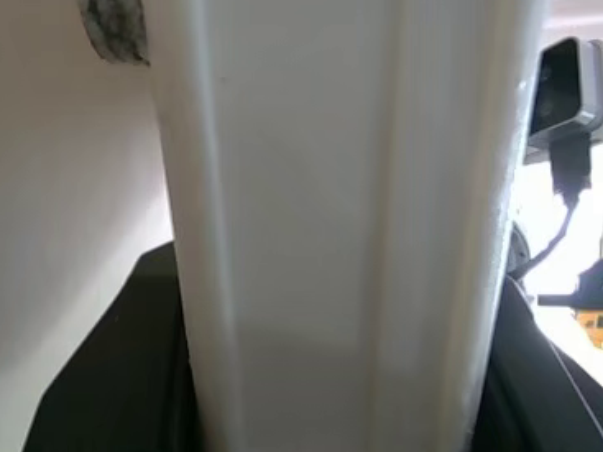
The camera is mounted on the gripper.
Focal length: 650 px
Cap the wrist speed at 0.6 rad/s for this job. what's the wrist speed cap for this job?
The wrist speed is capped at 0.6 rad/s.
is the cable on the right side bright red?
No, the cable on the right is dark, close to black.
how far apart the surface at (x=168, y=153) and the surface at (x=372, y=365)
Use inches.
About 1.1 inches.
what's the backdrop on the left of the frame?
It's a plain, pale surface with soft shading.
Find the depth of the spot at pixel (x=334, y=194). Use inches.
About 2.2 inches.
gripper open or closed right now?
Open, around a pale object
